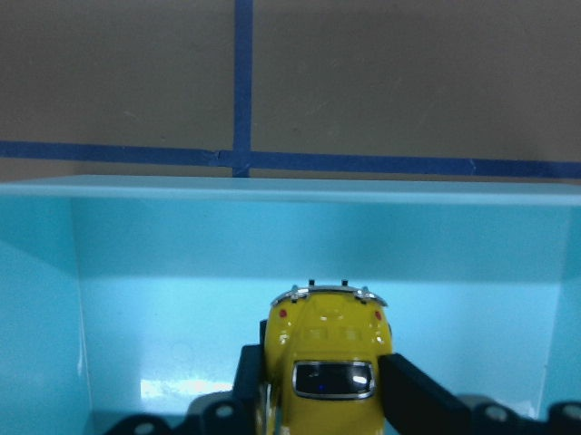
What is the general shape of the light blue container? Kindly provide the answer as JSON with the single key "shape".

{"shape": "rectangular"}

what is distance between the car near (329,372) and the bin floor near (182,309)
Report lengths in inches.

5.8 inches

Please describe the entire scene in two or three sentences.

A black gripper holds a yellow toy car with a dark window over a light blue, open container. Beyond the rim of the container is a plain greyish-brown surface marked with crossing dark blue lines.

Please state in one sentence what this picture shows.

The picture shows a yellow toy car held between the dark fingers of a gripper above a light blue bin.

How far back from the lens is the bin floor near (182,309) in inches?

10.1 inches

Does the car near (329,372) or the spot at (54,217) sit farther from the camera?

the spot at (54,217)

